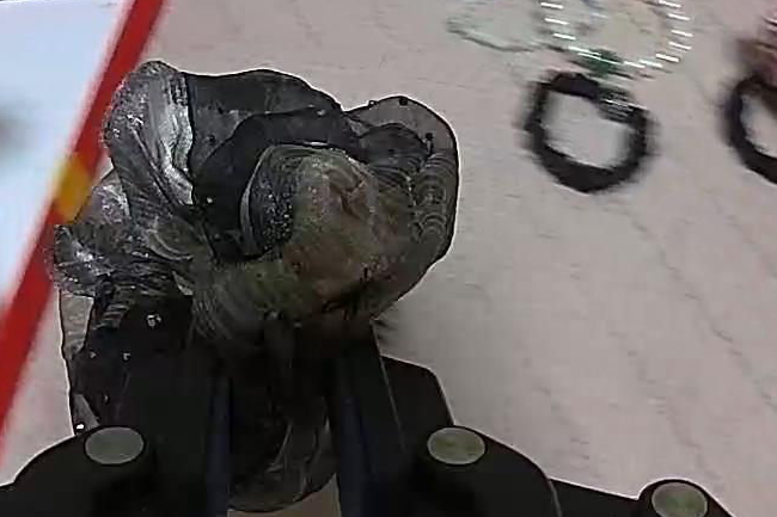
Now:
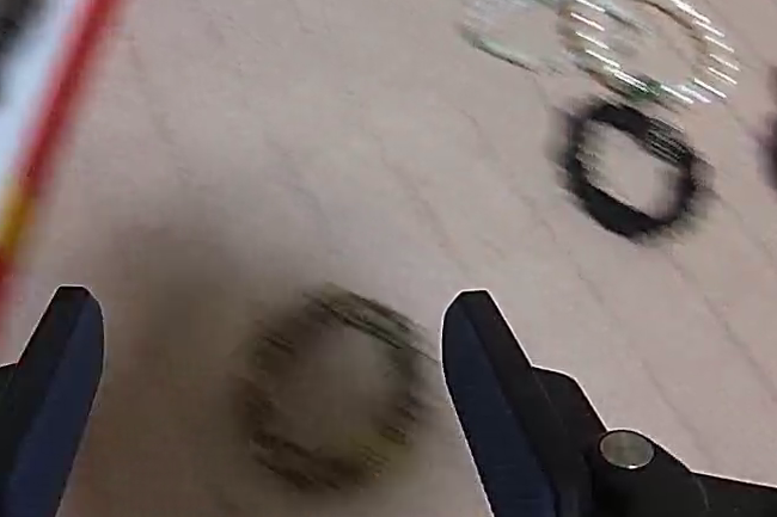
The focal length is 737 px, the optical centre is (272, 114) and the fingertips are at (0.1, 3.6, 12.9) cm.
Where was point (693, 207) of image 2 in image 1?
[646, 163]
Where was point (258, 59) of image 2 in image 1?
[267, 53]
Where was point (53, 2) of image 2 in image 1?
[95, 15]
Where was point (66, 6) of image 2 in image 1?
[106, 18]
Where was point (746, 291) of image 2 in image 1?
[694, 237]
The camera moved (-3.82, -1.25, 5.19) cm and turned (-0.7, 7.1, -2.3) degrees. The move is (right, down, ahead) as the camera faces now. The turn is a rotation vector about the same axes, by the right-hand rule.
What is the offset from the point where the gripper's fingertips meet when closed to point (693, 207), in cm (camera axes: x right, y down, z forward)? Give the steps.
In image 1: (646, 163)
Lens distortion: too large to triangulate
Depth by eye ≈ 23.3 cm
Right of the camera ≈ 15.2 cm
Down from the camera ≈ 3.4 cm
Offset = (right, down, depth) − fingertips = (15.2, 3.4, 23.3) − (0.1, 3.6, 12.9) = (15.1, -0.2, 10.4) cm
Is that point where the fingertips would close? no
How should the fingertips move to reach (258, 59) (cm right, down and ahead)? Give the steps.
In image 1: (267, 53)
Lens distortion: small
Corrected for the turn = (267, 53) rotated by (0.7, -7.1, 2.3) degrees = (178, 41)
Disparity in x = 178 − 258 = -80 px
Pixels from centre = 178 − 272 = -94 px
Depth = (focal length × move right − pixels from centre × move ahead) / disparity = (737 × (-3.82) − (-94) × 5.19) / (-80) = (-2815.34 − (-487.86)) / (-80) = -2327.48 / (-80) = 29.1 cm
Right of the camera = (x − centre x) × depth / focal length = (258 − 272) × 29.1 / 737 = -0.6 cm
Down from the camera = (y − centre y) × depth / focal length = (59 − 114) × 29.1 / 737 = -2.2 cm
Offset = (right, down, depth) − fingertips = (-0.6, -2.2, 29.1) − (0.1, 3.6, 12.9) = (-0.7, -5.8, 16.2) cm
Is that point where the fingertips would close? no
